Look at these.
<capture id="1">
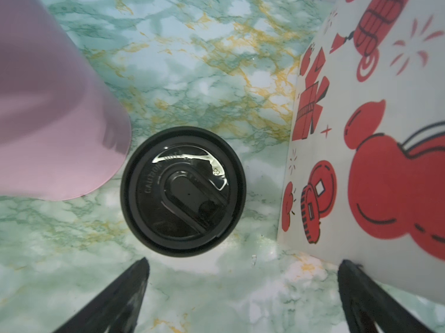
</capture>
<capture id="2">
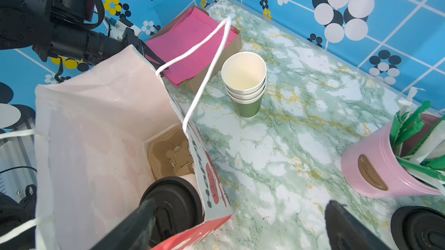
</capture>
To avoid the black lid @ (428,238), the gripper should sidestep left.
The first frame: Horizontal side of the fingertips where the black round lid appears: left
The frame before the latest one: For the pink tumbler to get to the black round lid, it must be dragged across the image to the right.
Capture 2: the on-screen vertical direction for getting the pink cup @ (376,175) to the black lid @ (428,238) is down
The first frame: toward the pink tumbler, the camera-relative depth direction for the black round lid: closer
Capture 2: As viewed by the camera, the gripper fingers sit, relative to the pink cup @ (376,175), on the left.
